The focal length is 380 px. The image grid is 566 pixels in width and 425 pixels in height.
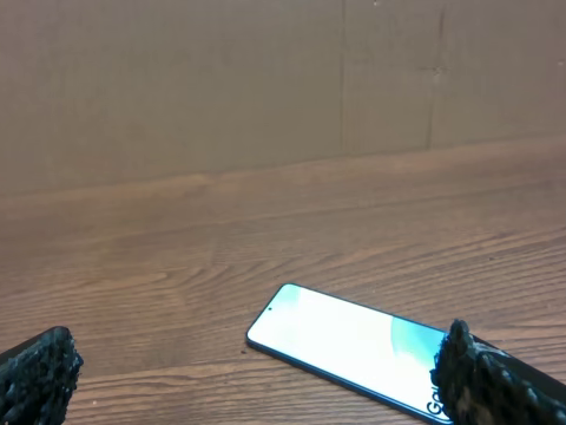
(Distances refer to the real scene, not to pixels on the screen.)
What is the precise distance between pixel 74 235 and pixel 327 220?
323 mm

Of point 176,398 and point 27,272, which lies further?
point 27,272

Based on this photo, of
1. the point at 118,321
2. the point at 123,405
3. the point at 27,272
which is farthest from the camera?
the point at 27,272

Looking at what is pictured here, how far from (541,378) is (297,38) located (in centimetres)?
55.4

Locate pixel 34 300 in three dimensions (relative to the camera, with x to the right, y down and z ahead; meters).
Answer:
(-0.253, 0.089, 0.375)

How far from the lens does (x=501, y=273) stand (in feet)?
1.208

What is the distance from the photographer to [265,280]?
1.245 ft

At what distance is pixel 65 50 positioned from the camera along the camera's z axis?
517mm

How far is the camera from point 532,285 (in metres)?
0.352

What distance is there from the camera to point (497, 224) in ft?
1.441

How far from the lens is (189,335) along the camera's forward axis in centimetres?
32.4

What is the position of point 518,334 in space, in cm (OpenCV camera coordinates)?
(18.4, 9.6, 30.6)

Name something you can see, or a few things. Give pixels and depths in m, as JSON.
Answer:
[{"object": "brown cardboard wall", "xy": [239, 82], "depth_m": 0.567}]

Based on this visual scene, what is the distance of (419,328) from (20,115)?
0.605m

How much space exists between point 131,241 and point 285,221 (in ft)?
0.625

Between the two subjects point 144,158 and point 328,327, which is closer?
point 328,327

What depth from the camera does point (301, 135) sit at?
617 mm

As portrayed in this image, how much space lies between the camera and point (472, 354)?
0.282ft
